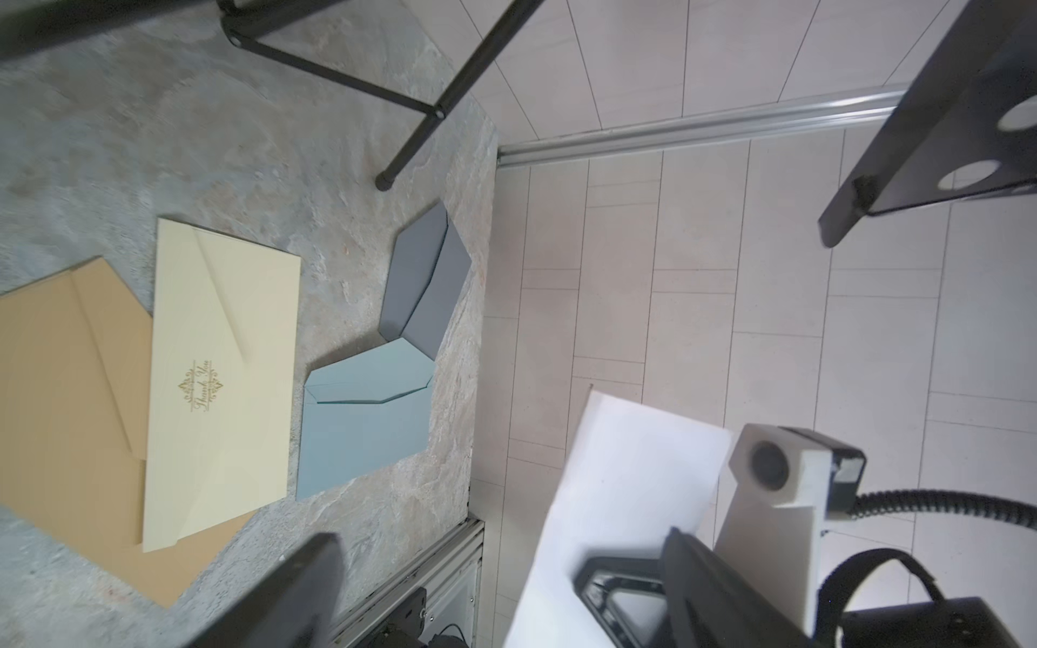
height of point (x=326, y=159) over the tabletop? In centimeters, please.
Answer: Its height is 0.0 cm.
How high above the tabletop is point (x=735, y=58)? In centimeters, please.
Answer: Its height is 37.6 cm.
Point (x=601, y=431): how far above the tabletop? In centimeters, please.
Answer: It's 30.4 cm up.
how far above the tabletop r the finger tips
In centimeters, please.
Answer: The drop is 29.4 cm.
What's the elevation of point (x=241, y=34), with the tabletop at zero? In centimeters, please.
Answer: It's 2.2 cm up.
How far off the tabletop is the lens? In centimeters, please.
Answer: It's 32.8 cm up.
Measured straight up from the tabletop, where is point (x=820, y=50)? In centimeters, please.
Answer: Its height is 46.7 cm.
